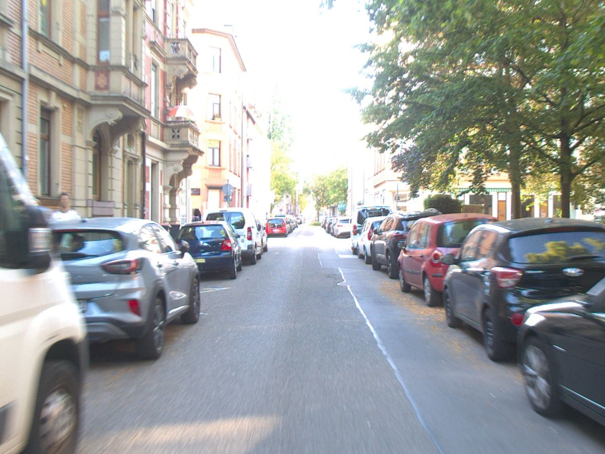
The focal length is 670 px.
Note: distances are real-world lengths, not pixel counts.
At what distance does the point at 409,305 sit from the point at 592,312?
7681 mm

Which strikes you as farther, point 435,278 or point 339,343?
point 435,278

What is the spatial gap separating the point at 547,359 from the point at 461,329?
4115mm

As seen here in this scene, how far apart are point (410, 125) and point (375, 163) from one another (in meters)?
36.5

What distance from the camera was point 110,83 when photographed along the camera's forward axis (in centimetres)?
1871

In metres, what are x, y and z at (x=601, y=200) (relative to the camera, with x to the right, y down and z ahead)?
(8.37, -0.72, 18.51)

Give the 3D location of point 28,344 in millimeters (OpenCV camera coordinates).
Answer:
(-1473, 600, 3670)

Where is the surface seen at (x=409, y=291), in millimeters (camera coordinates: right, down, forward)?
(2319, 1329, 14466)

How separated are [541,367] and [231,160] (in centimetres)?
4869

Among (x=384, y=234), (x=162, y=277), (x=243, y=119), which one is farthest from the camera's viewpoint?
(x=243, y=119)

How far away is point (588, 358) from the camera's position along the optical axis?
4570 mm

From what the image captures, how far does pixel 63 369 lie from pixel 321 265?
55.3ft

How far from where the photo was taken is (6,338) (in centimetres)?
340

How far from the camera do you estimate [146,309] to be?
23.2ft

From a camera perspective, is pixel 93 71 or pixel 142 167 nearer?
pixel 93 71

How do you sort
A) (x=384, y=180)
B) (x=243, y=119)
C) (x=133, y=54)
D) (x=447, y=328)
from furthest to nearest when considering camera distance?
(x=243, y=119)
(x=384, y=180)
(x=133, y=54)
(x=447, y=328)

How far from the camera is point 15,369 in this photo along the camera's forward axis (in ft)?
11.4

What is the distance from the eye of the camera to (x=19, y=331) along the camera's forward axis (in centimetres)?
357

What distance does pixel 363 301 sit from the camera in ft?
40.4

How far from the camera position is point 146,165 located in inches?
989

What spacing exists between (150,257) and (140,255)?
347 mm

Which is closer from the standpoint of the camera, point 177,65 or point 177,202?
point 177,65

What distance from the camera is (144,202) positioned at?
82.8 ft
